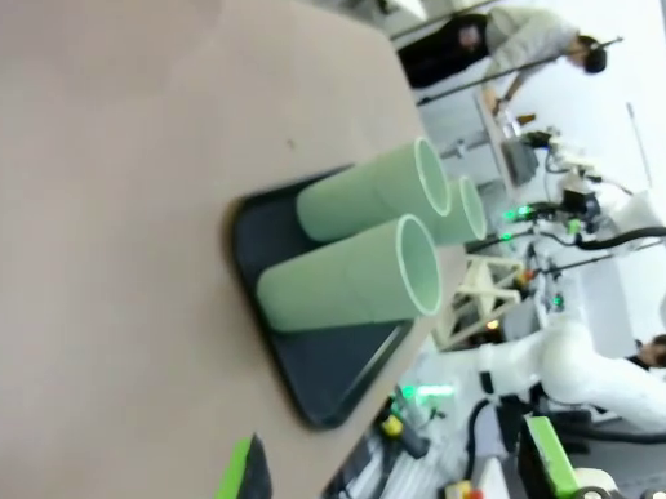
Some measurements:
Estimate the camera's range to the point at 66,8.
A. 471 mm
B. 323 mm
B.

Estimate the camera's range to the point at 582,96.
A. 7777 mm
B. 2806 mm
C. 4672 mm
B.

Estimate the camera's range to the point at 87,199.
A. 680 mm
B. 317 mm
B.

